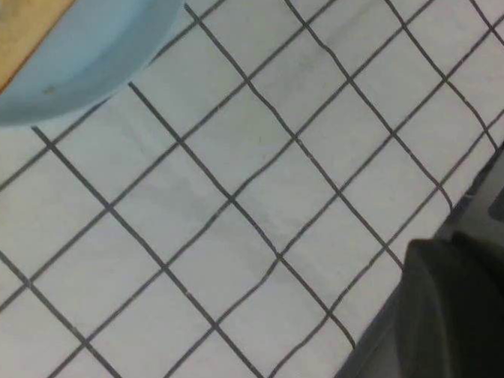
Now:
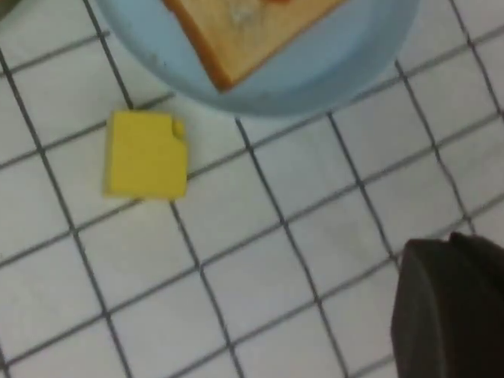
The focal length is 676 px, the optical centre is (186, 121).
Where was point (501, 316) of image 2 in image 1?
on the gripper
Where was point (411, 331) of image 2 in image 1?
on the gripper
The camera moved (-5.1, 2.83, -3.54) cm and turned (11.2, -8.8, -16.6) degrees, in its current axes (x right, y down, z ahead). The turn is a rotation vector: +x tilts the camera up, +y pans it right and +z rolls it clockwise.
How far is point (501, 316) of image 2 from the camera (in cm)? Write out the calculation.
Same point in image 1: it moves with the camera, so can't triangulate
Estimated depth: about 9.2 cm
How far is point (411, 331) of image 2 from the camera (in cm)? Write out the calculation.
Same point in image 1: it moves with the camera, so can't triangulate
Estimated depth: about 10.8 cm
